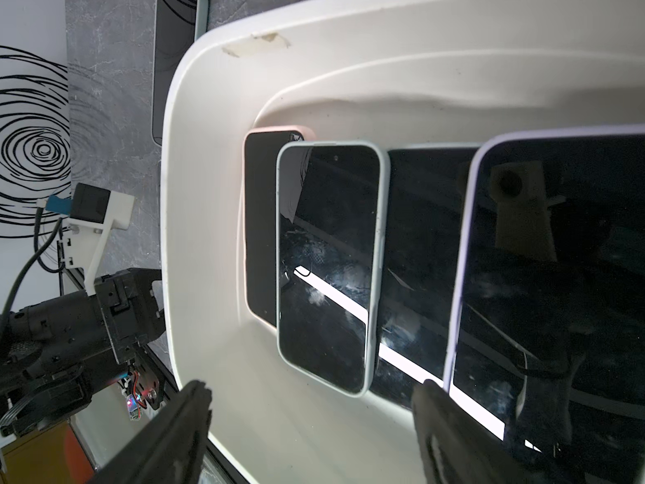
Operator: In this picture, how far from the camera is the phone at column 332, row 177? Tell me briefly.
Robot: About 163 mm from the camera.
Operator: Give me the longest visible dimension of the phone at column 332, row 177. Tell me briefly.
Robot: Approximately 148 mm.
